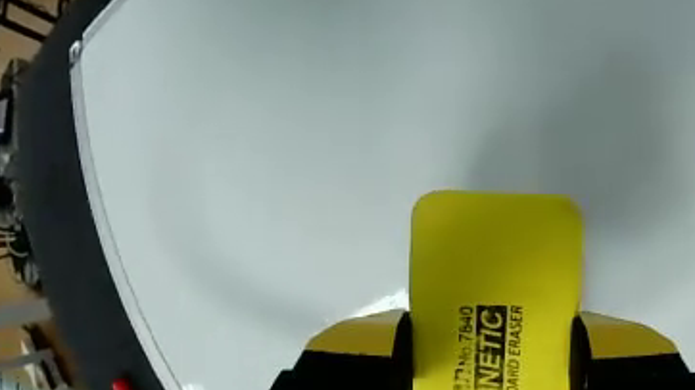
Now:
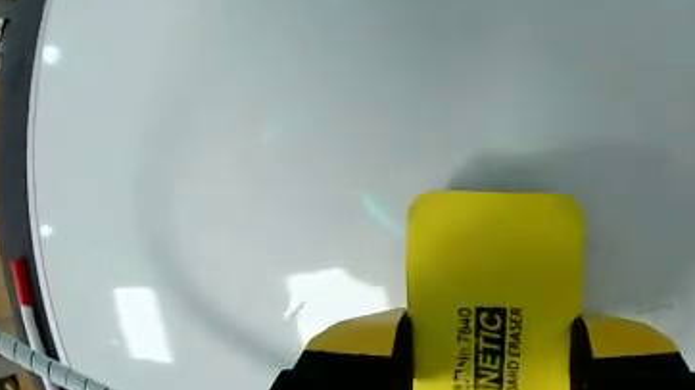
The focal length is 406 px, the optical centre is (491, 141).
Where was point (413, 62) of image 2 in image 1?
[568, 34]
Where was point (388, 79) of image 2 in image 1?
[555, 50]
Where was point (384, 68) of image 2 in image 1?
[549, 43]
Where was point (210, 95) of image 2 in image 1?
[385, 105]
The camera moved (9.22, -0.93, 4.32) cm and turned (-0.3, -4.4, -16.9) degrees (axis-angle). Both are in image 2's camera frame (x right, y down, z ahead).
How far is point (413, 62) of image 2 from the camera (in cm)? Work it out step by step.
Same point in image 1: (568, 34)
Lens distortion: small
With the camera's turn undone = (568, 34) rotated by (0.3, 4.4, 16.9) degrees = (629, 62)
Parallax in x = 629 - 413 = 216 px
Pixels from centre = 629 - 491 = 138 px
Depth = (focal length × move right - pixels from centre × move ahead) / parallax = (406 × 9.22 - 138 × 4.32) / 216 = (3743.32 - 596.16) / 216 = 3147.16 / 216 = 14.6 cm
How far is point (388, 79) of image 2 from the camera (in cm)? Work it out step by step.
Same point in image 1: (555, 50)
Lens distortion: small
With the camera's turn undone = (555, 50) rotated by (0.3, 4.4, 16.9) degrees = (612, 74)
Parallax in x = 612 - 388 = 224 px
Pixels from centre = 612 - 491 = 121 px
Depth = (focal length × move right - pixels from centre × move ahead) / parallax = (406 × 9.22 - 121 × 4.32) / 224 = (3743.32 - 522.72) / 224 = 3220.6 / 224 = 14.4 cm
